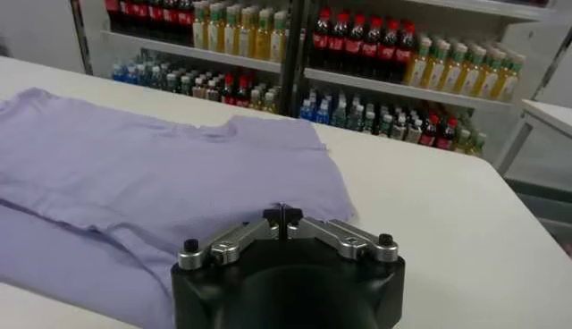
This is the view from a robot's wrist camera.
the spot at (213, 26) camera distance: 133.2 centimetres
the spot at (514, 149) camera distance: 115.7 centimetres
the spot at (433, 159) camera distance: 53.2 centimetres
